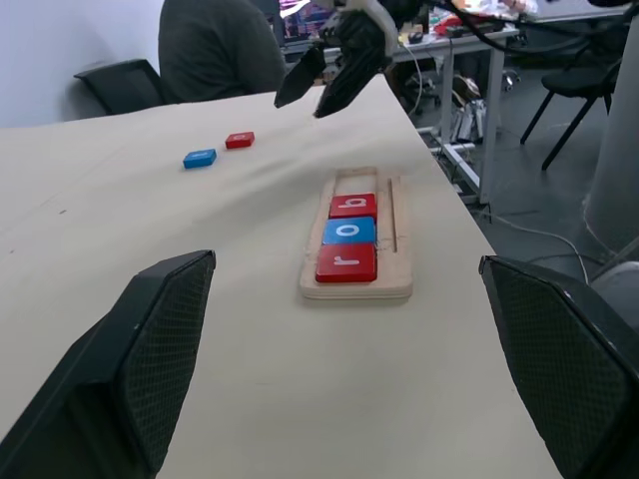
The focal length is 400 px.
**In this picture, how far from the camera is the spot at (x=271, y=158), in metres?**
roughly 0.414 metres

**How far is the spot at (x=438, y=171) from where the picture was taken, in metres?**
roughly 0.326 metres

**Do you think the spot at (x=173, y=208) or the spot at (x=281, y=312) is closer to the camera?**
the spot at (x=281, y=312)

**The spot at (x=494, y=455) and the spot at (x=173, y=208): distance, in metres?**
roughly 0.300 metres

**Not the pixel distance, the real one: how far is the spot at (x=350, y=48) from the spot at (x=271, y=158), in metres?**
roughly 0.139 metres

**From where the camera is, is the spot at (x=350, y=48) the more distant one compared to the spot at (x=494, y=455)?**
yes

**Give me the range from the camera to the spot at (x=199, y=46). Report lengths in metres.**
roughly 1.064 metres

